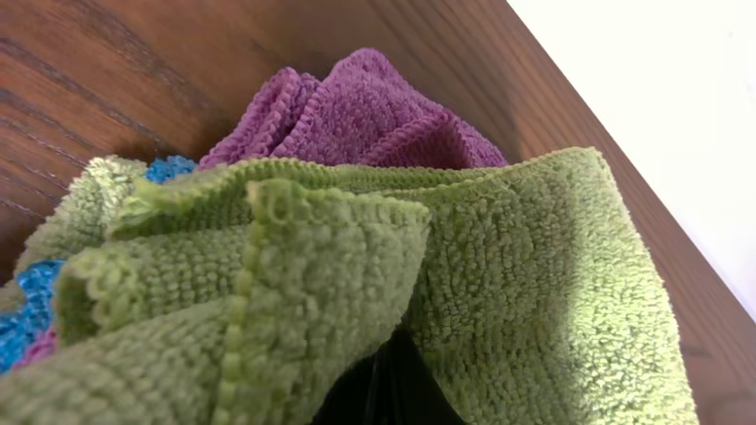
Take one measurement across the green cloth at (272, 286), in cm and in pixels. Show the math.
Physical span: about 14.0 cm
Endpoints: (58, 287), (661, 286)
Apparent span = sqrt((661 - 58)^2 + (287 - 286)^2) = 603 px
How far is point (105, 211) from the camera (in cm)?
9.8
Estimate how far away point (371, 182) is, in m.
0.101
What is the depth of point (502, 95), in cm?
20.2
